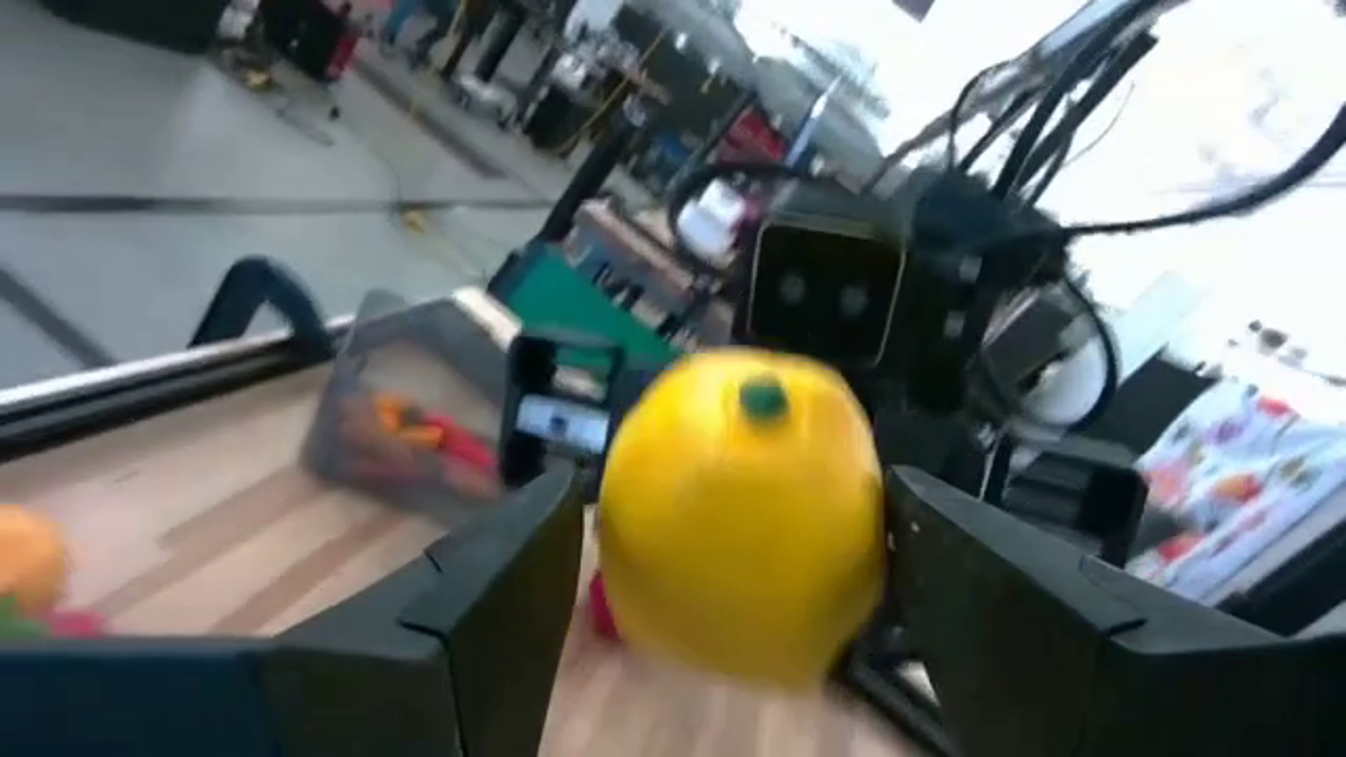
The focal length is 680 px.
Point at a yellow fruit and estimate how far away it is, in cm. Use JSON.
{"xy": [741, 501], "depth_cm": 9.3}
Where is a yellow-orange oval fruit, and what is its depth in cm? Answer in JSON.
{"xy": [34, 528], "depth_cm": 26.1}
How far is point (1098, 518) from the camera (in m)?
0.183
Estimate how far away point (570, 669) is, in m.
0.447
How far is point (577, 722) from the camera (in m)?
0.418
